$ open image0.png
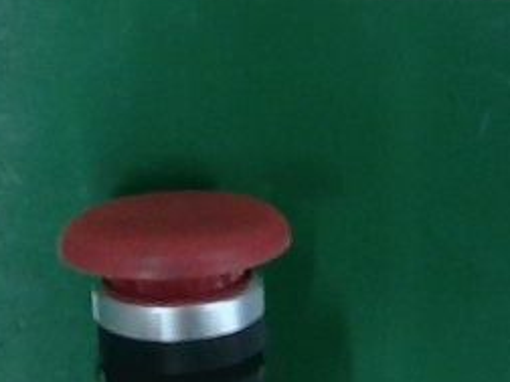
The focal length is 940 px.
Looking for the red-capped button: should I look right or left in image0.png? left
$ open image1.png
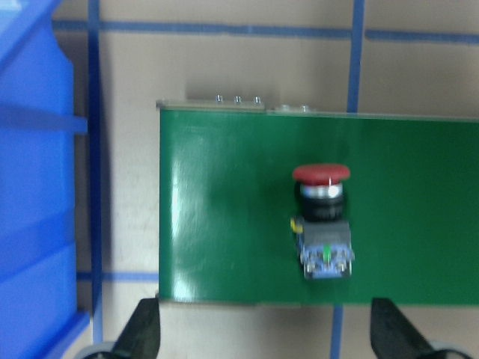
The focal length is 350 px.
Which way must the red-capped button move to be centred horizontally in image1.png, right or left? left
